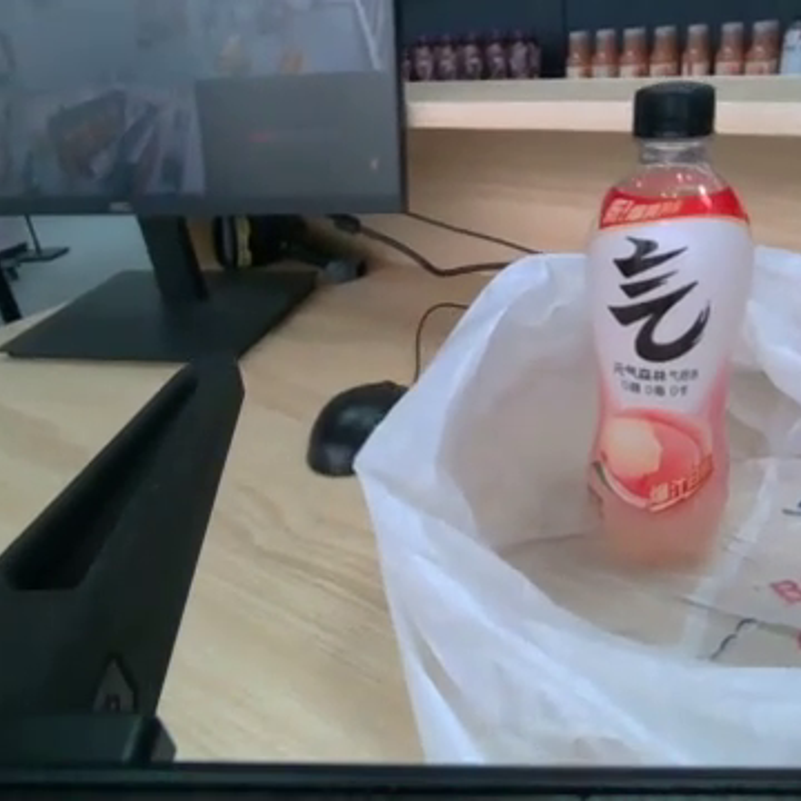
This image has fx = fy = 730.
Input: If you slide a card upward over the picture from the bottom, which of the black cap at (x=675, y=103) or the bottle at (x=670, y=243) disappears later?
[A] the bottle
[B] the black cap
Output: B
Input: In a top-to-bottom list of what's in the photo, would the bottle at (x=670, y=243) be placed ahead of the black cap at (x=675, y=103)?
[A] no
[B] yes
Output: A
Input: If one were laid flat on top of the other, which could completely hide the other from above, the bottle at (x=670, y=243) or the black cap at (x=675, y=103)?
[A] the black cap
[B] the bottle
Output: B
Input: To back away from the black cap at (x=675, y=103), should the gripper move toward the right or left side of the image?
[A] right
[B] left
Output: B
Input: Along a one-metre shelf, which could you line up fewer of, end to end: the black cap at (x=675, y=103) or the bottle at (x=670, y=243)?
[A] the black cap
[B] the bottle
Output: B
